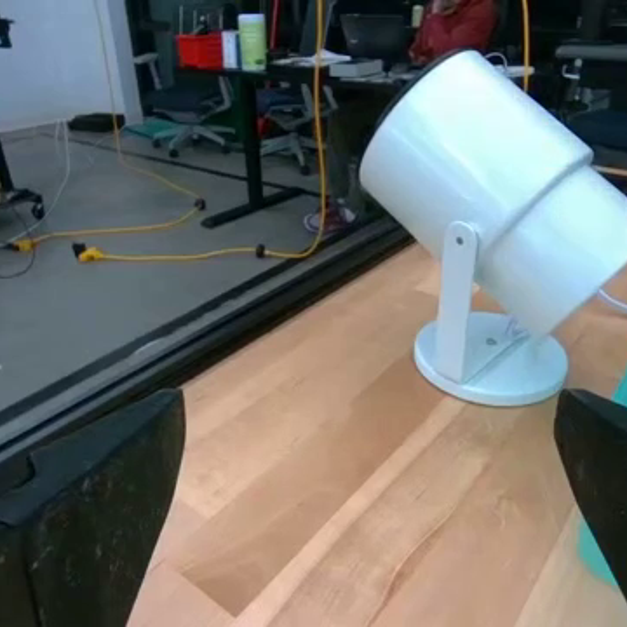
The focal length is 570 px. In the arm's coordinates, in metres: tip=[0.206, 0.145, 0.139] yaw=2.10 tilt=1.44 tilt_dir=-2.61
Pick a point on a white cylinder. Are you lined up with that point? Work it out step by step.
White cylinder: at (476, 162)
Going straight down, the gripper lands: below the image
Error right in the image ≈ 0.072 m
Error up in the image ≈ 0.218 m
Image right, in the arm's axes = (cos(yaw), sin(yaw)) = (cos(2.10), sin(2.10)) = (-0.505, 0.863)
Image up, in the arm's axes = (-sin(yaw), cos(yaw)) = (-0.863, -0.505)
Move = error right × image right + error up × image up = 0.072 × (-0.505, 0.863) + 0.218 × (-0.863, -0.505) = (-0.224, -0.048) m
Goal = tip + move = (0.206, 0.145) + (-0.224, -0.048) = (-0.018, 0.097) m
Length of the move = √((-0.224)² + (-0.048)²) = 0.229 m
Lined up (within 0.02 m)? 0.229 ≥ 0.02, so no
